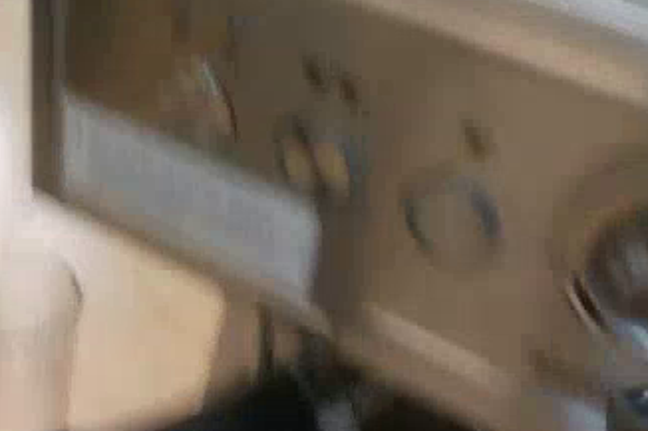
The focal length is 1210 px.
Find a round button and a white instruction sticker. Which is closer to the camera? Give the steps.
Round button: at (452, 217), depth ≈ 23.1 cm
White instruction sticker: at (165, 187), depth ≈ 27.1 cm
Depths: 23.1 < 27.1
Closer to the camera: round button
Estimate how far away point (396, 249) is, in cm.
24.1
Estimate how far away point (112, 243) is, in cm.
63.6
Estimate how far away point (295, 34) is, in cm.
23.1
